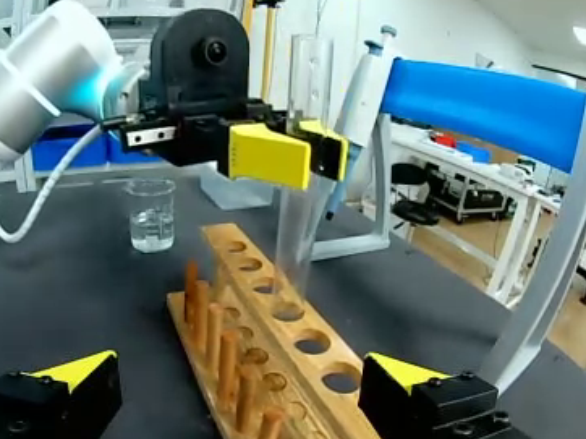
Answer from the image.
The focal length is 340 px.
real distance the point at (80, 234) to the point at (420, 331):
468 millimeters.
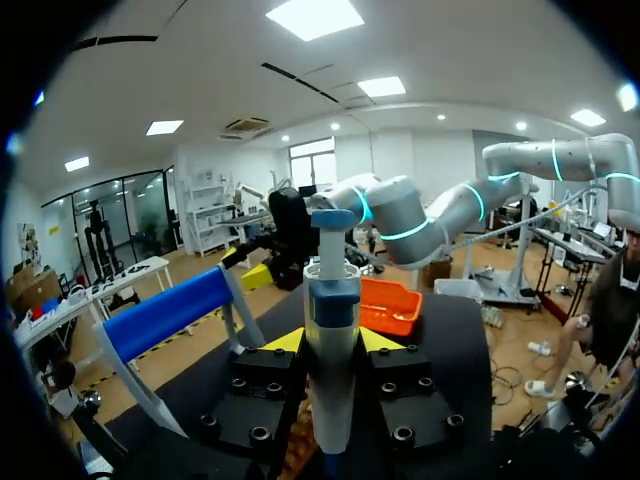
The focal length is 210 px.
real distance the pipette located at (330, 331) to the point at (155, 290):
3672 millimeters.
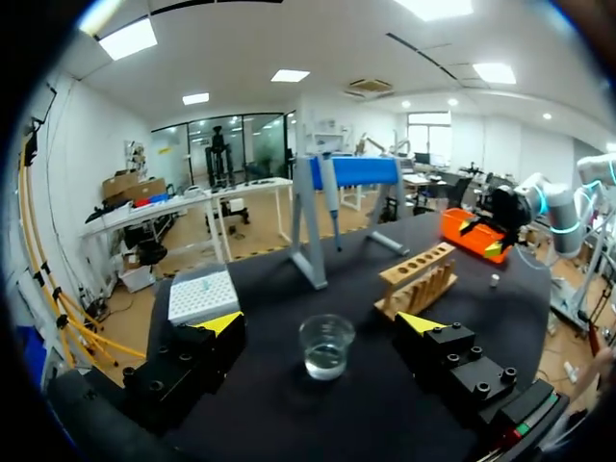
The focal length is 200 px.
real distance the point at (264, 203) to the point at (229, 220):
1044 millimeters.
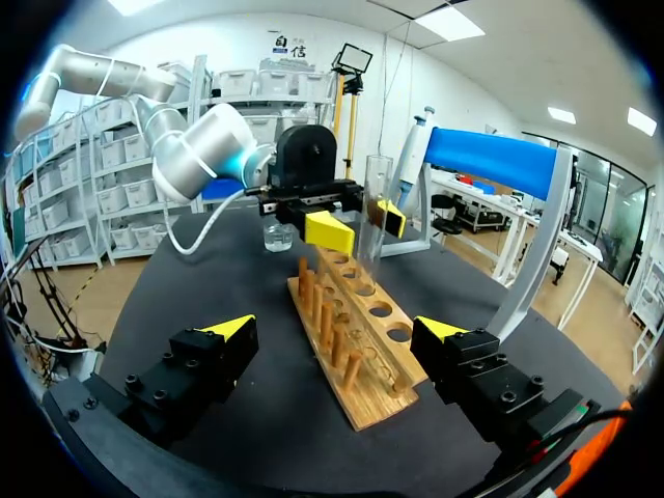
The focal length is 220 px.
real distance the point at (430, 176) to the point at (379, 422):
420 millimeters.
